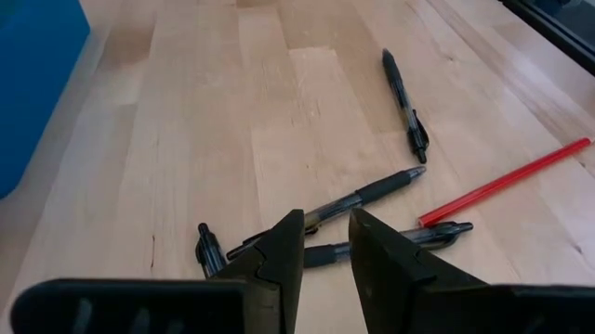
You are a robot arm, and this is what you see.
Looking down the gripper's axis, how far ahead of the tips is the red pencil in inches?
=> 3.4 inches.
distance gripper fingertips→the black pen near (437, 237) in inches?
=> That's about 3.9 inches.
to reach the blue bin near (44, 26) do the jaws go right? Reply YES or NO.
=> NO
